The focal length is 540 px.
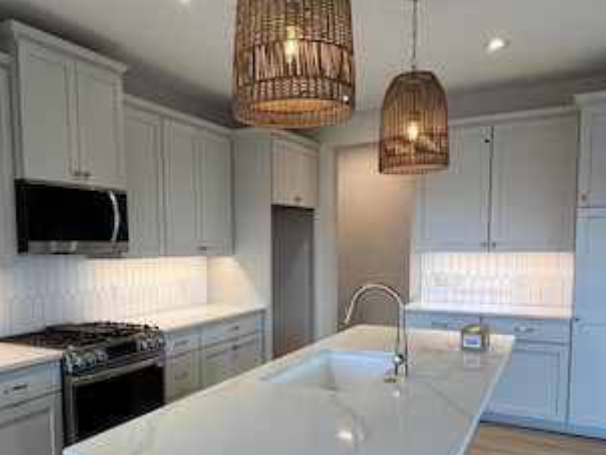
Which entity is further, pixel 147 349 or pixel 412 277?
pixel 412 277

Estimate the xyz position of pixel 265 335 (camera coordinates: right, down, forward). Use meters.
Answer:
(-0.34, 0.96, 4.61)

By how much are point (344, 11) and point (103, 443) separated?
129 centimetres

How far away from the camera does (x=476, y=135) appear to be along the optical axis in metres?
4.50

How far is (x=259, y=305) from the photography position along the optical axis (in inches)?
180

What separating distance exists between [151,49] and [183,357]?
2049 mm

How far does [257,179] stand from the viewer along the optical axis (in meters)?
4.59

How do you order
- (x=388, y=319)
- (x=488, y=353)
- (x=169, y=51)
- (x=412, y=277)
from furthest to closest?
(x=388, y=319)
(x=412, y=277)
(x=169, y=51)
(x=488, y=353)

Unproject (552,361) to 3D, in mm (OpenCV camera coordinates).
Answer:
(1803, 1007, 4047)

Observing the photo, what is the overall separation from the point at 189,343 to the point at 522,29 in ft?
9.39

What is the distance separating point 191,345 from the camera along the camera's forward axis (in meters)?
3.66

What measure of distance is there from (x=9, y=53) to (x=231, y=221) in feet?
7.43

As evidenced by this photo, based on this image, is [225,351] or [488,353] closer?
[488,353]

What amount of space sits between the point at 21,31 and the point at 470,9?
2371 mm

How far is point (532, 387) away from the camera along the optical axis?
4099 mm

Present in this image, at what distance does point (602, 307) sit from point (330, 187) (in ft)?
8.18

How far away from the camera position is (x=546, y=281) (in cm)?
457

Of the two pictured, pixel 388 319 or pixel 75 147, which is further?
pixel 388 319

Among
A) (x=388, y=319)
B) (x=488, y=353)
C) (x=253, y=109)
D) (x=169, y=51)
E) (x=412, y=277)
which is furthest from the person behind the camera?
(x=388, y=319)

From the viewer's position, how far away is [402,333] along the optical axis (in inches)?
90.9

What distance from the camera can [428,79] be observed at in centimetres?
252

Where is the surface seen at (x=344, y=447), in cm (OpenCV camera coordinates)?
(10, 58, 138)

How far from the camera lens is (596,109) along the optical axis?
13.2ft
